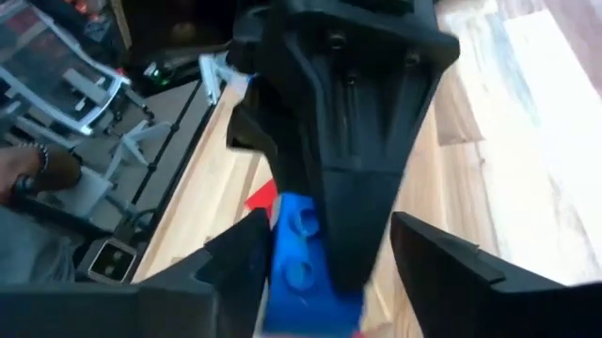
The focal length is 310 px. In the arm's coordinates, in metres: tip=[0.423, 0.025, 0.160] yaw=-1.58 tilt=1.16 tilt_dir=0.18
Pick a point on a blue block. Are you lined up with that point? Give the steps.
Blue block: at (308, 311)
Spot straight below the gripper: (335, 223)
Gap right in the picture ≈ -0.009 m
Gap up in the picture ≈ -0.030 m
Picture right, in the arm's axes = (cos(yaw), sin(yaw)) = (cos(-1.58), sin(-1.58)) = (-0.009, -1.000)
Picture up, in the arm's axes = (-sin(yaw), cos(yaw)) = (1.000, -0.009)
Move = gap right · picture right + gap up · picture up = -0.009 · (-0.009, -1.000) + (-0.030) · (1.000, -0.009) = (-0.030, 0.009) m
Target = tip + move = (0.423, 0.025) + (-0.030, 0.009) = (0.393, 0.034) m
Distance to move = √((-0.030)² + 0.009²) = 0.031 m
Lined up (within 0.02 m)? 0.031 ≥ 0.02, so no
